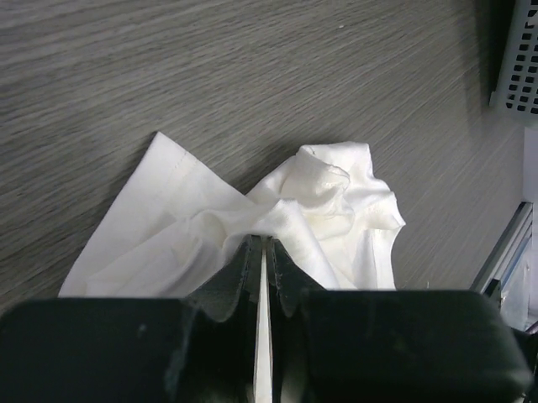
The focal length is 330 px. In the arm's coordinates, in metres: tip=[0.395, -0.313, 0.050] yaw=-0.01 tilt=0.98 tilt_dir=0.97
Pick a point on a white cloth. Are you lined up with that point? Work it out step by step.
White cloth: at (172, 227)
Where the gripper would land, going straight down: (224, 232)
Offset right in the picture ~ -0.030 m
Offset up in the picture ~ 0.008 m
Picture right, in the arm's axes = (cos(yaw), sin(yaw)) = (cos(-0.01), sin(-0.01)) = (1.000, -0.010)
Picture up, in the arm's axes = (-sin(yaw), cos(yaw)) = (0.010, 1.000)
Move = offset right * picture right + offset up * picture up = -0.030 * (1.000, -0.010) + 0.008 * (0.010, 1.000) = (-0.030, 0.008) m
New position = tip + move = (0.395, -0.313) + (-0.030, 0.008) = (0.365, -0.305) m
Distance to move = sqrt((-0.030)**2 + 0.008**2) = 0.031 m
Lined up (within 0.02 m)? 0.031 >= 0.02, so no
